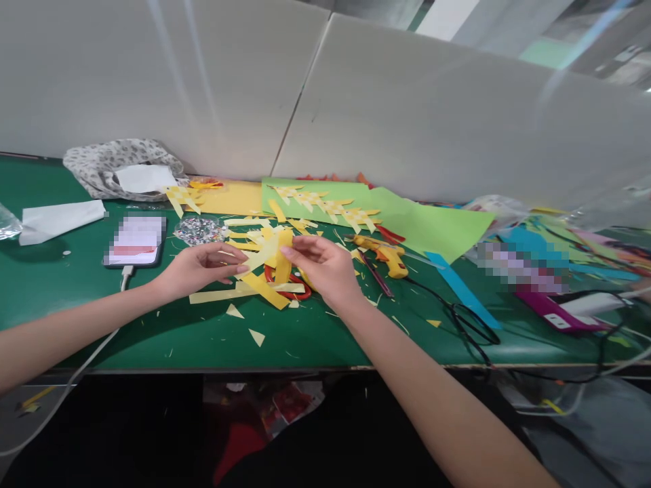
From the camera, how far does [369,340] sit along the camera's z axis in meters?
0.26

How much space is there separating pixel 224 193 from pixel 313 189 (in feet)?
0.82

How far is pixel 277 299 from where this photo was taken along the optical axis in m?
0.29

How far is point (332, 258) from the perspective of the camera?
27.3cm

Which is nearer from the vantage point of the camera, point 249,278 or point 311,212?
point 249,278

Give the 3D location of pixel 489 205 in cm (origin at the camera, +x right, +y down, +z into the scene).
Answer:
(33.9, -11.4, 63.7)

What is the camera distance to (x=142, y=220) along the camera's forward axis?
0.32 meters

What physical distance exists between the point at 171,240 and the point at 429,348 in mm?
447

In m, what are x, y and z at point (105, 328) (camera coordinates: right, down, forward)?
(-0.214, 0.116, 0.155)

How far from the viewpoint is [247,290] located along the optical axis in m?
0.30

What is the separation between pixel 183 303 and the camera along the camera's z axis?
241 mm

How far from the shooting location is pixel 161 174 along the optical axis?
15.41 inches

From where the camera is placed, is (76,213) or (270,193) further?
(270,193)

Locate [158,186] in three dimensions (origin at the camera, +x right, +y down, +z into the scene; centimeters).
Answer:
(-33.7, -16.3, 35.8)

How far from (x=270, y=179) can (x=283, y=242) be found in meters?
0.41

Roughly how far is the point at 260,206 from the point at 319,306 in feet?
1.04

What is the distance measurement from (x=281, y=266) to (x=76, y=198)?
2.366 ft

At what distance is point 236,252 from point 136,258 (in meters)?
0.17

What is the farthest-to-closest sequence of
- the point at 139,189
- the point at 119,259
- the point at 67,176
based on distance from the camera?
the point at 67,176 > the point at 139,189 > the point at 119,259

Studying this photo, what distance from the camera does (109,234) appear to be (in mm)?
256

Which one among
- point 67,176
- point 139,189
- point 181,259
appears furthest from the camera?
point 67,176

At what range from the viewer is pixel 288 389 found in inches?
31.60

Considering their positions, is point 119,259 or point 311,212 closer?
point 119,259
